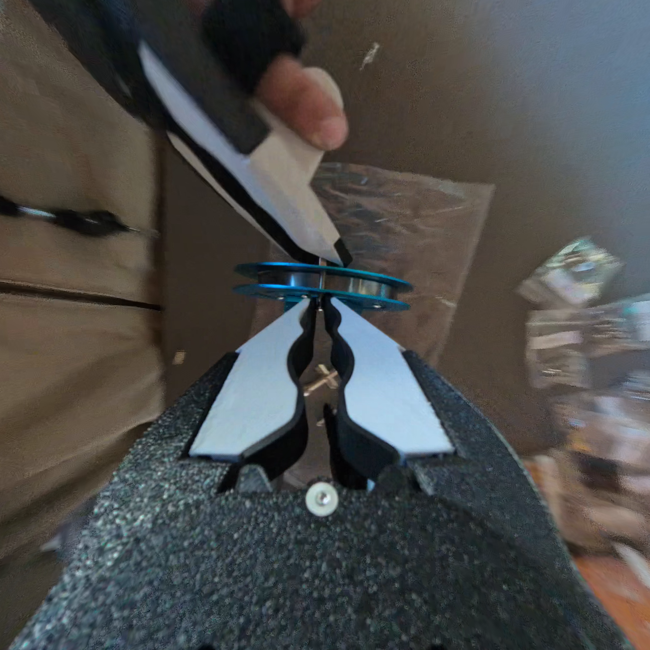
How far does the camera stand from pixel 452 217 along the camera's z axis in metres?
0.23

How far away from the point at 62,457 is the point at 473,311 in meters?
0.36

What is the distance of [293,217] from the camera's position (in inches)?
4.57

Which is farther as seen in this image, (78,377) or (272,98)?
(78,377)

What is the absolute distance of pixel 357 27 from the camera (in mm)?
225

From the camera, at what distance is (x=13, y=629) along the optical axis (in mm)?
242

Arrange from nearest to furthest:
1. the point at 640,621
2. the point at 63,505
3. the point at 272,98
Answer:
1. the point at 272,98
2. the point at 640,621
3. the point at 63,505

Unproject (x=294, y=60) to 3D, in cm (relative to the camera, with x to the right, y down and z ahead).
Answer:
(-1.1, -9.5, 9.8)

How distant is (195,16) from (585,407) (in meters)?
0.32

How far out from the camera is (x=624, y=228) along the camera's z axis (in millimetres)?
203

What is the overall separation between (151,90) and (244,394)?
0.397 ft

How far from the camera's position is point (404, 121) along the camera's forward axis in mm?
226

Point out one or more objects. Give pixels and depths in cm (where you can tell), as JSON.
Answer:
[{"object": "crinkled clear plastic sheet", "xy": [404, 218]}, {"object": "discs", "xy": [321, 286], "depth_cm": 13.7}, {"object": "top disc", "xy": [366, 275], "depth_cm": 13.5}]

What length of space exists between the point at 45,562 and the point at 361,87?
1.792 ft

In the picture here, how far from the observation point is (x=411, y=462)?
0.203 ft

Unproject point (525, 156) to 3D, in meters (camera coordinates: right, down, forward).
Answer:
(0.155, -0.131, 0.211)

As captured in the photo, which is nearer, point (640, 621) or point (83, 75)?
point (640, 621)

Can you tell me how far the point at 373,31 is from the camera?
0.22 metres
